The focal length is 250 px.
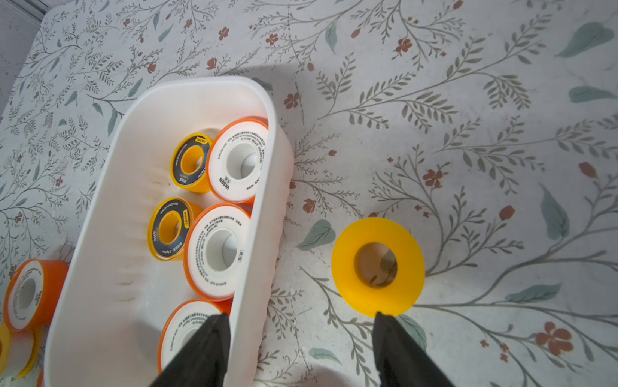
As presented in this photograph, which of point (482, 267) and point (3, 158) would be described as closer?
point (482, 267)

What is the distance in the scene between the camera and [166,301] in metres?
0.240

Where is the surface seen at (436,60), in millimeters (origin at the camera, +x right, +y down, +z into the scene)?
(105, -103, 210)

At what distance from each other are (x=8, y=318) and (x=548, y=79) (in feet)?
1.841

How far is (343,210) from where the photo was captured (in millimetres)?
206

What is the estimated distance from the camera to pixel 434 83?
206 mm

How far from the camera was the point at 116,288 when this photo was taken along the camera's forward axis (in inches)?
8.96

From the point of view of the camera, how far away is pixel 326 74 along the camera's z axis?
0.791ft

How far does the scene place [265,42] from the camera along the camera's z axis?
10.91 inches

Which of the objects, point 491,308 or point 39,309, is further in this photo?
point 39,309

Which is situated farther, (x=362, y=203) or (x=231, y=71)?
(x=231, y=71)

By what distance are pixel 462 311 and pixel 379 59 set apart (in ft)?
0.643

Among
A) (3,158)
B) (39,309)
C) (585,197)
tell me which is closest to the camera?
(585,197)

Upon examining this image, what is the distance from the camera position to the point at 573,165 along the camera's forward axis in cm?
16.6

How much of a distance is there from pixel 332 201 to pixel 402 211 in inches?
2.14

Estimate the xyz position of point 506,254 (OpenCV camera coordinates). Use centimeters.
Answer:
(12.6, 3.6, 16.7)

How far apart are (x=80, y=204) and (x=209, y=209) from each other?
242mm

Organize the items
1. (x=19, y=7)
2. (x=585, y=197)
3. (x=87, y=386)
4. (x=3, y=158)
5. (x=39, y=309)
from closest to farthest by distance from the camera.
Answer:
(x=585, y=197) < (x=87, y=386) < (x=39, y=309) < (x=3, y=158) < (x=19, y=7)

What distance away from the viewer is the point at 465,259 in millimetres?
173

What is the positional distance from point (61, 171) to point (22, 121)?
19.2cm

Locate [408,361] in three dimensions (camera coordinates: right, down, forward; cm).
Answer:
(2.8, 4.5, 7.5)

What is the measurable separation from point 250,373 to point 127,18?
19.92 inches

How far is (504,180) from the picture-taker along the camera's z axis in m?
0.176
